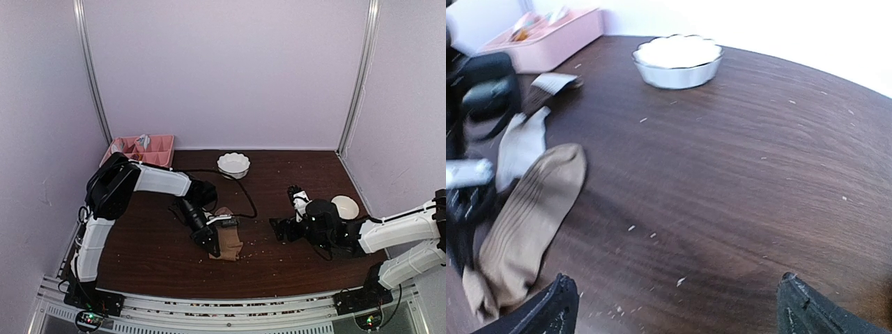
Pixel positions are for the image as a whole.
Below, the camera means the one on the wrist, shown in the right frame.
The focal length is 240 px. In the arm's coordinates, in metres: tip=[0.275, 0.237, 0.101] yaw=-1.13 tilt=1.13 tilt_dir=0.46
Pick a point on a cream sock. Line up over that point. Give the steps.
Cream sock: at (521, 145)
Spot straight below the gripper: (684, 311)
Offset right in the image ≈ -0.221 m
Offset up in the image ≈ 0.193 m
Image right, in the arm's axes = (cos(yaw), sin(yaw)) = (cos(-1.13), sin(-1.13)) = (0.427, -0.904)
Image up, in the arm's axes = (-sin(yaw), cos(yaw)) = (0.904, 0.427)
Move = offset right · image right + offset up · image up = -0.221 · (0.427, -0.904) + 0.193 · (0.904, 0.427) = (0.080, 0.282) m
New position = tip + move = (0.275, 0.237) + (0.080, 0.282) = (0.355, 0.519) m
Length of the move = √(0.080² + 0.282²) = 0.293 m
Lined up before moving (within 0.02 m)? 0.293 ≥ 0.02, so no
